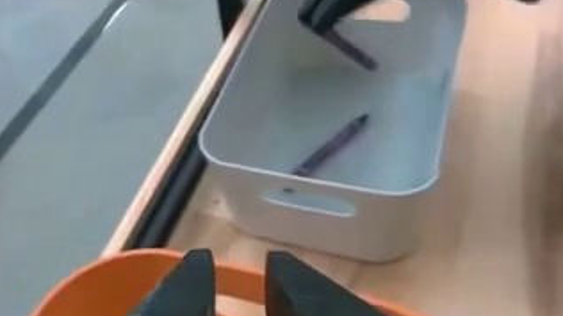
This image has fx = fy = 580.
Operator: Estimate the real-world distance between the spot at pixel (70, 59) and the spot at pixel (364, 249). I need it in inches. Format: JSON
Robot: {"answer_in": 71.3}
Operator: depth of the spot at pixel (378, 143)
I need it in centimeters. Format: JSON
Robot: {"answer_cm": 44.1}
